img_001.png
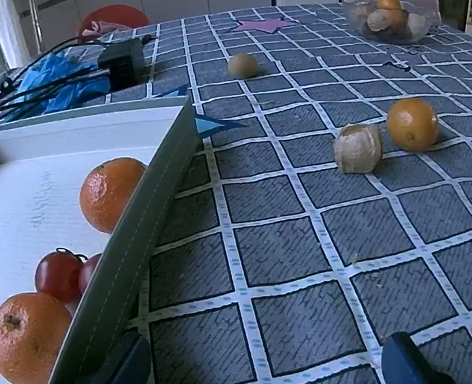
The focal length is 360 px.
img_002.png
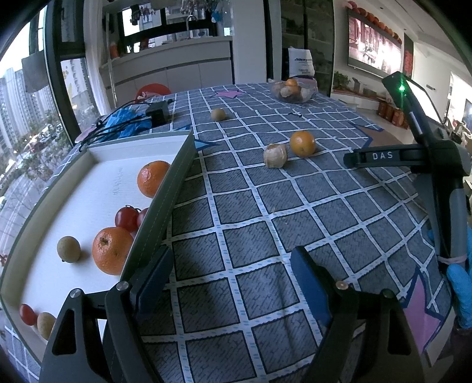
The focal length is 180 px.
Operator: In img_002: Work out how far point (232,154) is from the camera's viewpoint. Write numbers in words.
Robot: Two hundred twenty-six millimetres
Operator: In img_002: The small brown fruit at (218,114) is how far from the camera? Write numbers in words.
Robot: Three hundred two millimetres
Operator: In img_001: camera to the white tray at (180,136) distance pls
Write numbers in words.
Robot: Two hundred two millimetres
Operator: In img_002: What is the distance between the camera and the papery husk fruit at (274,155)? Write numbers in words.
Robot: One hundred eighty-nine millimetres
